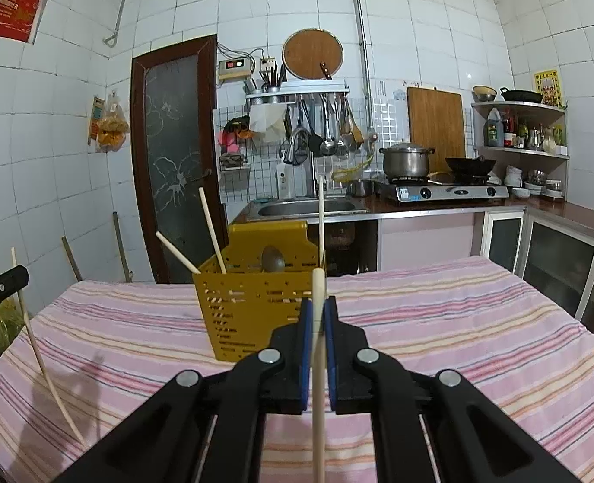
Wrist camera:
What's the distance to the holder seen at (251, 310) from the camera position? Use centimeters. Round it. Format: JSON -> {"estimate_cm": 29}
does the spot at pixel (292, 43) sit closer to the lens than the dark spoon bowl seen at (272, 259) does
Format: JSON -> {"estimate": false}
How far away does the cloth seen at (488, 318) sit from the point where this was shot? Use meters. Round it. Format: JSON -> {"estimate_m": 0.31}
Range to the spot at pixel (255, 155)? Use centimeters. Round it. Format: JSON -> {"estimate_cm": 151}
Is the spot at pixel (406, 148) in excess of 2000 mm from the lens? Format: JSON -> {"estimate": false}
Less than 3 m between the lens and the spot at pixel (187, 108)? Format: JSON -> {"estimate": true}
